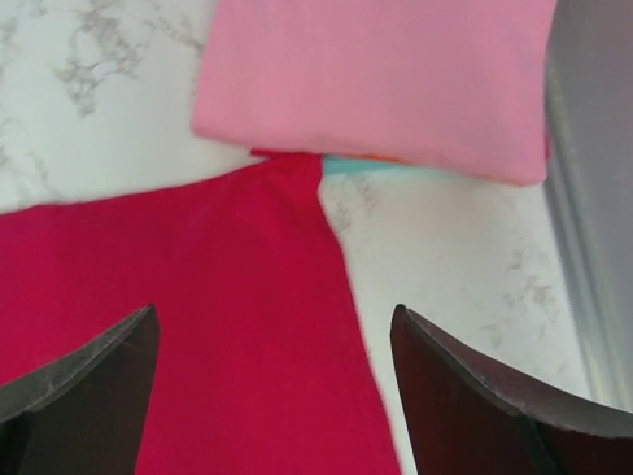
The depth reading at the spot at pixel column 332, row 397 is 36.7 cm.
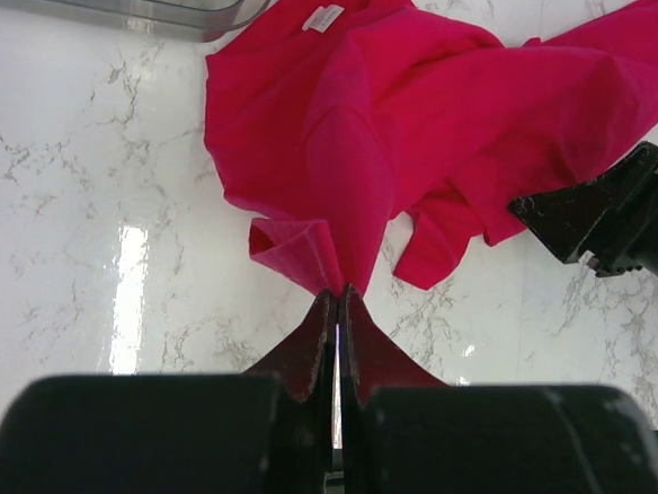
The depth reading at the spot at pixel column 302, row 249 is 17.4 cm.
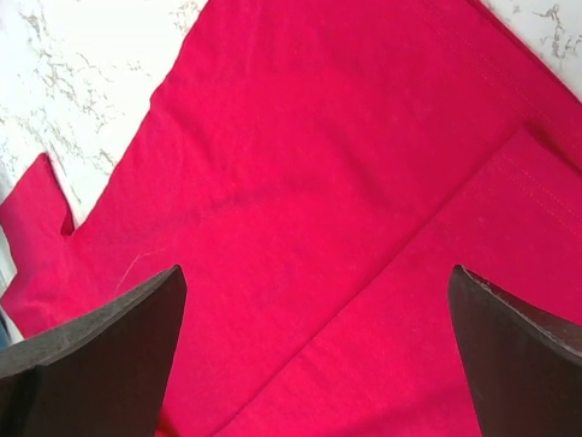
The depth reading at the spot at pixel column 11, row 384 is 7.1 cm.
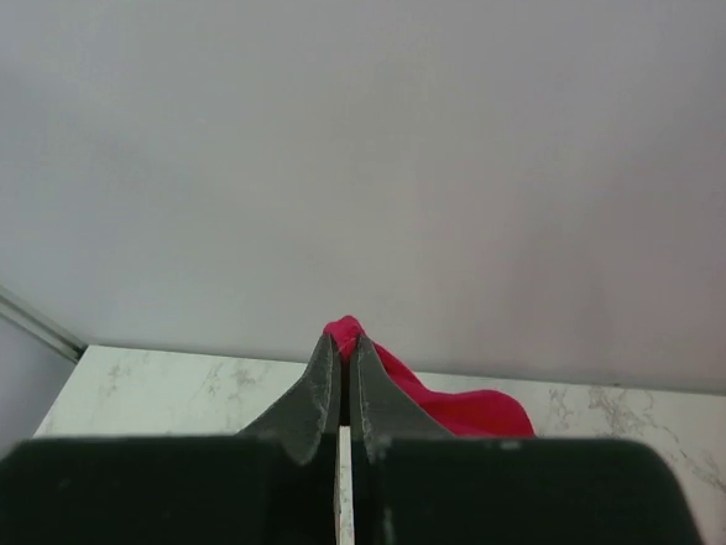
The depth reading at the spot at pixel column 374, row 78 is 27.8 cm.
